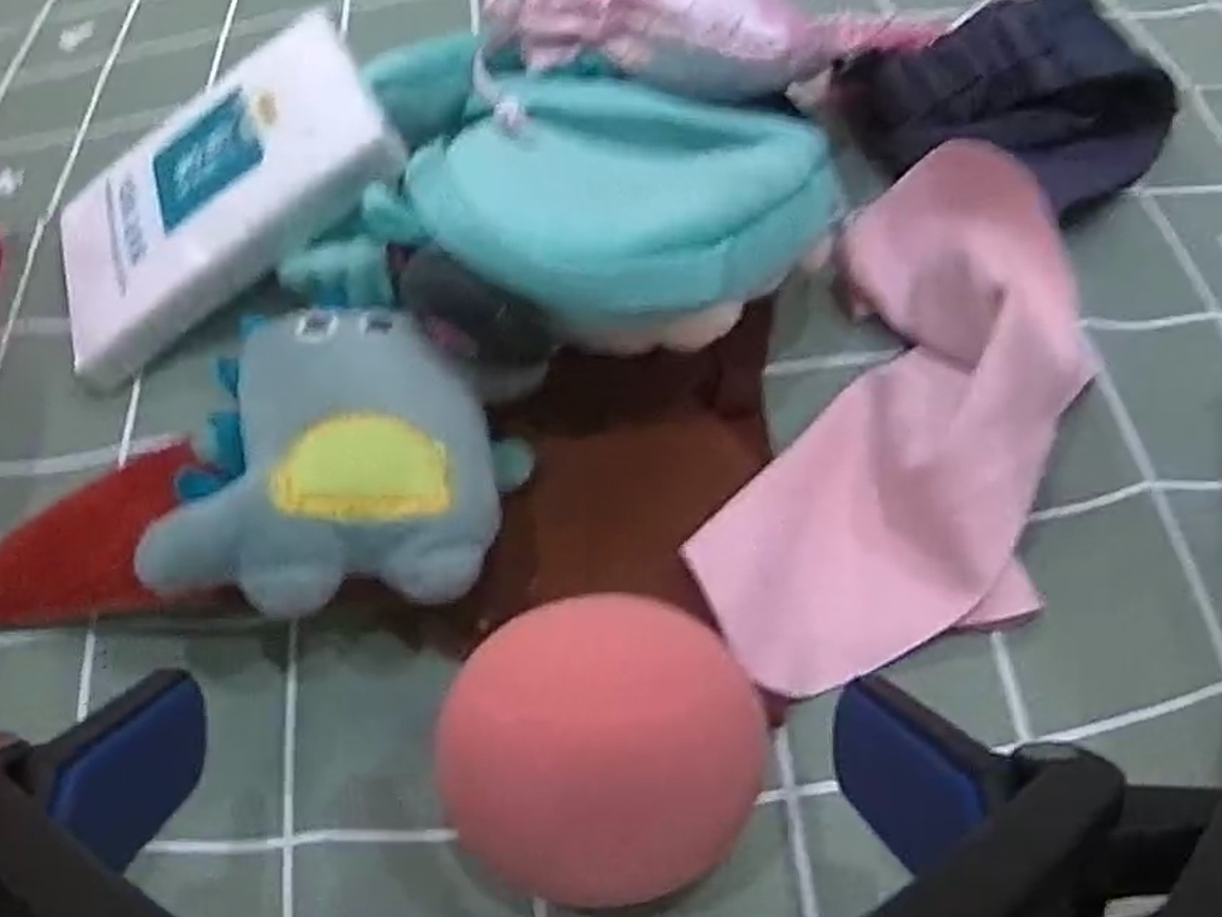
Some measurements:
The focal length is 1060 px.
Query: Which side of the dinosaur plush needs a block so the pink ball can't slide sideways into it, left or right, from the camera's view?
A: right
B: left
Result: A
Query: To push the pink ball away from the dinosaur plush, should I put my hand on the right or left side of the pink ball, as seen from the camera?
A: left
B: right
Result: A
